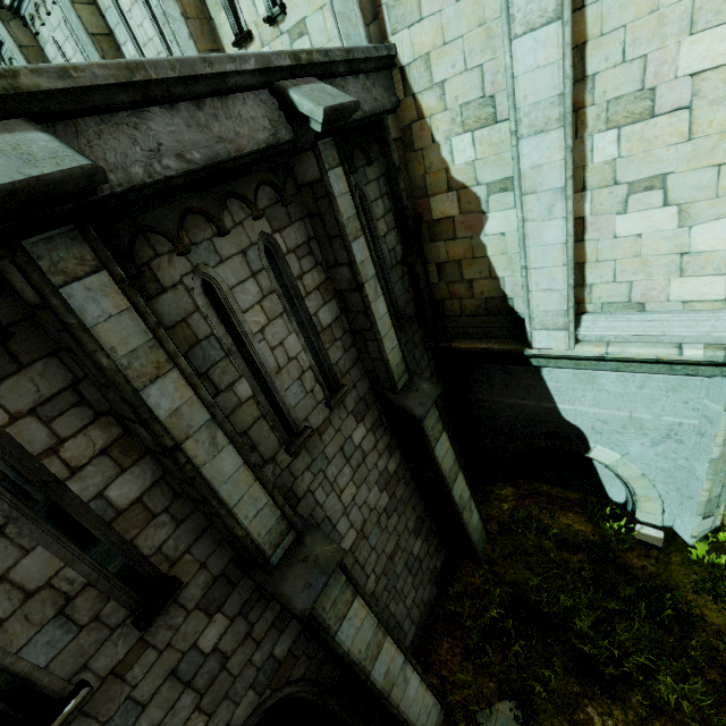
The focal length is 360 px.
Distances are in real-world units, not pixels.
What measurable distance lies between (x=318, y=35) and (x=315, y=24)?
0.50ft

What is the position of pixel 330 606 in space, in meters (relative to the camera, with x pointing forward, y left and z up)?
(4.59, 0.41, -3.08)

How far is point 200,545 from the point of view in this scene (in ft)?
13.1

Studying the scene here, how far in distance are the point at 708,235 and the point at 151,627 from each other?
27.1 feet

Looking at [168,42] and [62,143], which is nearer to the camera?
[62,143]

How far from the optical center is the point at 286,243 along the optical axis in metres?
4.69

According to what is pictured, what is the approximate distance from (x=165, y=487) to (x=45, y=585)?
1.07m

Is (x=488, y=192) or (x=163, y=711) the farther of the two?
(x=488, y=192)

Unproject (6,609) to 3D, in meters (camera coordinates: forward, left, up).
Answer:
(2.75, 2.70, -1.87)

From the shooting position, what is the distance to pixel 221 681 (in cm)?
421

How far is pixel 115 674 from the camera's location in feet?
11.1

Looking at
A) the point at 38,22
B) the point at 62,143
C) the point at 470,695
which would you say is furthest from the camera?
the point at 38,22

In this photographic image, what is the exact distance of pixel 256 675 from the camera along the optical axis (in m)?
4.58

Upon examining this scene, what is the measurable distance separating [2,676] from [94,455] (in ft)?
11.6

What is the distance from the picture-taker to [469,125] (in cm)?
583

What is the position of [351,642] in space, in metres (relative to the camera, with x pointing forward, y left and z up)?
(4.86, 0.16, -3.75)

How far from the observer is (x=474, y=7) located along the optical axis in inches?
199

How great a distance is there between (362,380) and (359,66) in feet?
15.3

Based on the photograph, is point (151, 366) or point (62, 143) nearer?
point (62, 143)

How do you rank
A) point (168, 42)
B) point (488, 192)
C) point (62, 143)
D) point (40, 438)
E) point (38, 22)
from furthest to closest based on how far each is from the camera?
1. point (38, 22)
2. point (168, 42)
3. point (488, 192)
4. point (40, 438)
5. point (62, 143)

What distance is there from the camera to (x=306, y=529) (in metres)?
4.58

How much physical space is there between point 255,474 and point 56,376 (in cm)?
199

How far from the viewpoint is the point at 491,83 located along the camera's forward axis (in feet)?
17.7
